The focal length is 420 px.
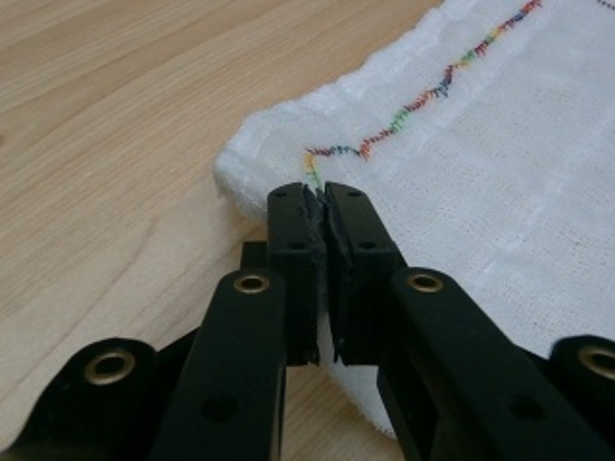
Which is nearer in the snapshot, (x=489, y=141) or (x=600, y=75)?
(x=489, y=141)

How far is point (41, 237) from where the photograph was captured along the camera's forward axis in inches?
4.90

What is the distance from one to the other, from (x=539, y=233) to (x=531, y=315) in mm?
37

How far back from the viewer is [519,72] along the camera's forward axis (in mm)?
191

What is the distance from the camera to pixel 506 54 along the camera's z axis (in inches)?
7.70

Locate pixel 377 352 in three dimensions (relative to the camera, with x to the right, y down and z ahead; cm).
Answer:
(1.4, 2.5, 8.6)

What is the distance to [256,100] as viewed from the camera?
16.3 centimetres

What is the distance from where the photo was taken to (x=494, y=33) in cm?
20.1

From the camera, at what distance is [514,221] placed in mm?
151

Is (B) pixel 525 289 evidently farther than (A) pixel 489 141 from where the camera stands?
No

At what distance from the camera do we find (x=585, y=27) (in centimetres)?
21.2

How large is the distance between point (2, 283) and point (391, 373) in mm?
111

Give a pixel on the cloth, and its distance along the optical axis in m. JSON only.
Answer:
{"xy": [502, 164], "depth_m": 0.163}

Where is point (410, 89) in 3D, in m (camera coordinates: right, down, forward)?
(0.042, -0.058, 0.175)

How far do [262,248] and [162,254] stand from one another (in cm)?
4.5

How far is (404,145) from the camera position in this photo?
0.523ft

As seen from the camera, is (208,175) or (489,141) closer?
(208,175)

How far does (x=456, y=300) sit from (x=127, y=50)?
0.161 metres
